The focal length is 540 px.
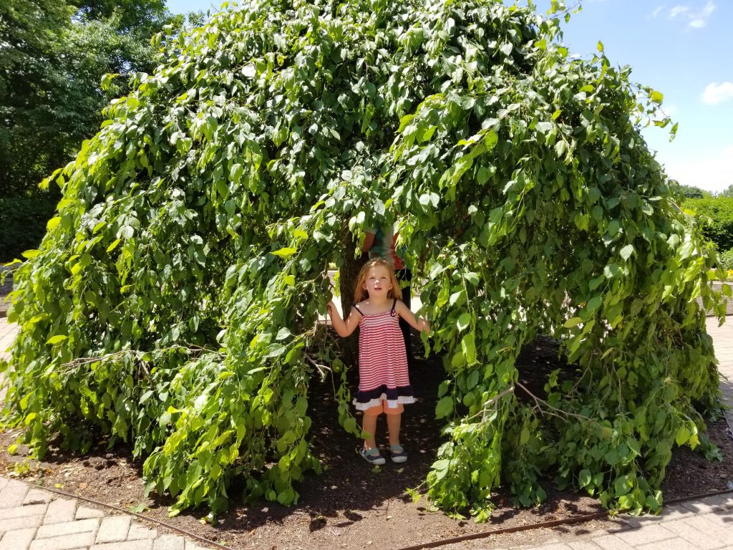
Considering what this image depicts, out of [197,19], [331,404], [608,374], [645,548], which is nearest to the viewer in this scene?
[645,548]

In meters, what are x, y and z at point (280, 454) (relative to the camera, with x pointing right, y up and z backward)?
(-0.57, -1.18, -3.56)

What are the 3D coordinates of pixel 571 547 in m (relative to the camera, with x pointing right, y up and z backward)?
(1.04, -1.38, -2.73)

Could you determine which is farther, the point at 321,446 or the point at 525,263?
the point at 321,446

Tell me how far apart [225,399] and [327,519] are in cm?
90

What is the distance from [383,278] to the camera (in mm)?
3523

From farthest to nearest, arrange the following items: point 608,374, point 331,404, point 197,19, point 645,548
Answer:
point 197,19 > point 331,404 > point 608,374 > point 645,548

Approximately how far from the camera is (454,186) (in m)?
3.01

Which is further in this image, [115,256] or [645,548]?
[115,256]

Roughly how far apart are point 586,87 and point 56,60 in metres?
19.7

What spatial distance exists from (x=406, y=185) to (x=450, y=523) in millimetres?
1874

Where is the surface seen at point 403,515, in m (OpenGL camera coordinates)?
(0.21, -1.36, -3.06)

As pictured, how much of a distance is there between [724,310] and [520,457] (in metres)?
1.47

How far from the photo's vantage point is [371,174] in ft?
11.3

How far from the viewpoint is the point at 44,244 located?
3932 mm

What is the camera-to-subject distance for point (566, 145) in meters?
2.87

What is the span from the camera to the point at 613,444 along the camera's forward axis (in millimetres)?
3084

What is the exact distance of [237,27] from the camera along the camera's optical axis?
418cm

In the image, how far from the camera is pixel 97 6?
24125mm

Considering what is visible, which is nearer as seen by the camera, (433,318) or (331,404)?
(433,318)

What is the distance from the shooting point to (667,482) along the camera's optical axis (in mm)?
3475

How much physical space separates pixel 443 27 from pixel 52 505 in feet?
12.3

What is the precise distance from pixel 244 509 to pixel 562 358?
4.52 m
